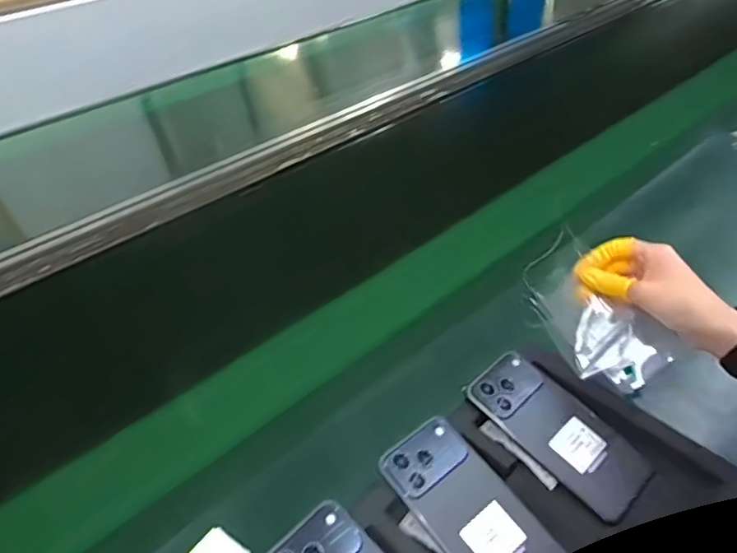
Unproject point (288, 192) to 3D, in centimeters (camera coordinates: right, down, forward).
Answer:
(-13.4, -14.0, 91.4)

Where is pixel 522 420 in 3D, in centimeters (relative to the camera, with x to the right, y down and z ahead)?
(14.1, 13.1, 50.0)

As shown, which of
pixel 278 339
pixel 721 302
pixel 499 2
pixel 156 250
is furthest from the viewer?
pixel 499 2

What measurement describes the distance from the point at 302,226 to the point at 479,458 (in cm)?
56.4

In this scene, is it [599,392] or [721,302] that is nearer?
[721,302]

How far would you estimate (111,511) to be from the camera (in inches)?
27.98

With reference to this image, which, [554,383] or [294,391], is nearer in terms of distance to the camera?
[554,383]

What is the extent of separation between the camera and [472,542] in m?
0.428

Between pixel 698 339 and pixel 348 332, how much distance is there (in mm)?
595

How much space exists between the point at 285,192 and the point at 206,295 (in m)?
0.215

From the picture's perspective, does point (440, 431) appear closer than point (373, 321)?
Yes

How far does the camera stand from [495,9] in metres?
1.929

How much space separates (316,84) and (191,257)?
2.099 metres

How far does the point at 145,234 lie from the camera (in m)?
0.839

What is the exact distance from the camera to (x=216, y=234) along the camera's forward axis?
2.919ft

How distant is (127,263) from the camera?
828 mm

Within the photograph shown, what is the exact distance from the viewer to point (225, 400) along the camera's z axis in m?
0.885

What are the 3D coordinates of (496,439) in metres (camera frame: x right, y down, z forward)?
(0.118, 0.150, 0.503)

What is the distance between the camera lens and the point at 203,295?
0.894m

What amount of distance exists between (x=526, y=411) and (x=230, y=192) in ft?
1.944

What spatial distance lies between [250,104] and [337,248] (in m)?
1.100

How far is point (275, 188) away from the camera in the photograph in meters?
0.906

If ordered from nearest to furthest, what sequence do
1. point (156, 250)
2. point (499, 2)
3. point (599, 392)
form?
1. point (599, 392)
2. point (156, 250)
3. point (499, 2)
